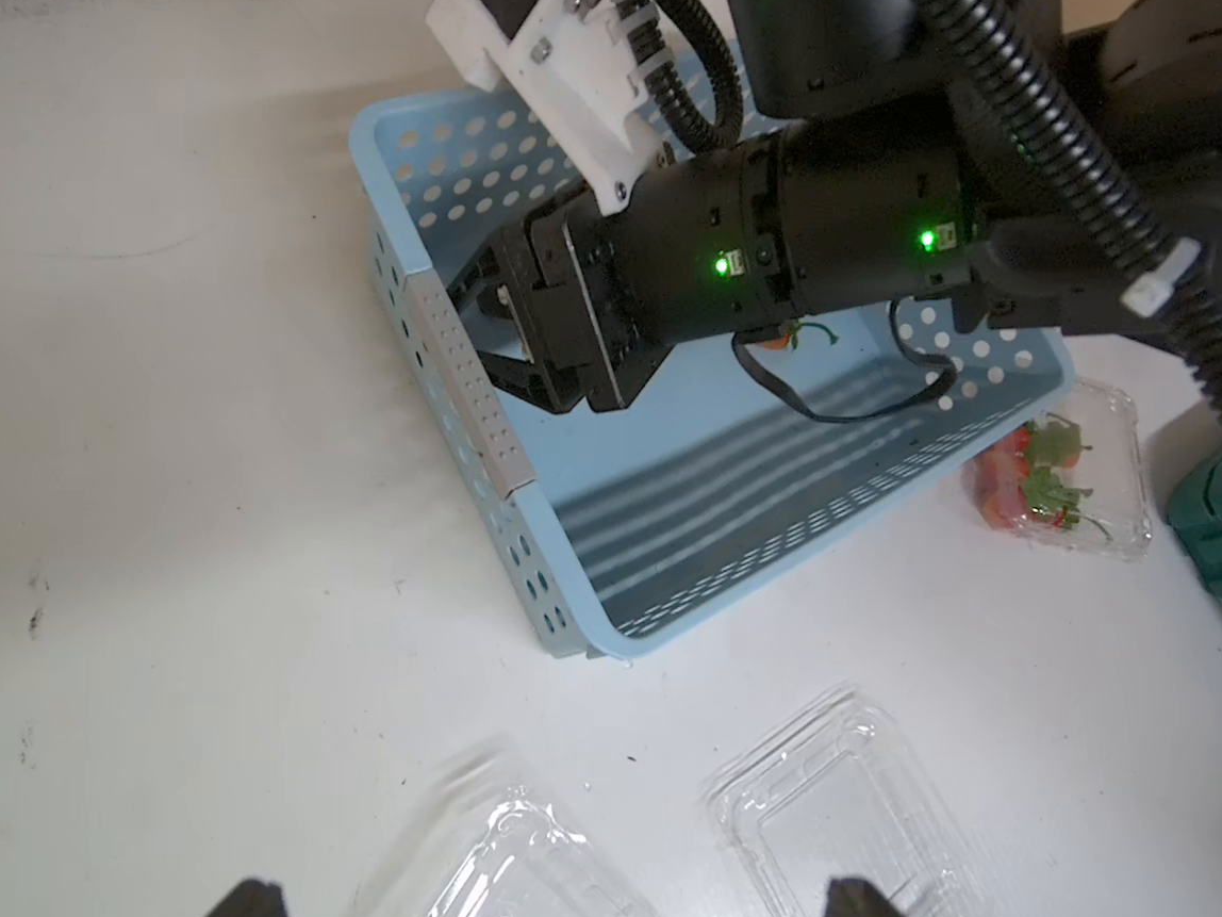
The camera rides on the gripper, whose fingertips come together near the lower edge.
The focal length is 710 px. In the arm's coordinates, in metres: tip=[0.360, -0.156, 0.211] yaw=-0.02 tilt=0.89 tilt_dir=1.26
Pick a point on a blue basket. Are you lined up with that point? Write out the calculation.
Blue basket: pixel (648, 510)
Where the gripper would land if it went straight down: (381, 846)
Offset right in the image ~ 0.113 m
Offset up in the image ~ 0.136 m
Image right, in the arm's axes = (cos(yaw), sin(yaw)) = (cos(-0.02), sin(-0.02)) = (1.000, -0.020)
Image up, in the arm's axes = (-sin(yaw), cos(yaw)) = (0.020, 1.000)
Move = offset right * image right + offset up * image up = 0.113 * (1.000, -0.020) + 0.136 * (0.020, 1.000) = (0.116, 0.134) m
Goal = tip + move = (0.360, -0.156) + (0.116, 0.134) = (0.476, -0.022) m
Length of the move = sqrt(0.116**2 + 0.134**2) = 0.177 m
Lined up (within 0.02 m)? 0.177 >= 0.02, so no
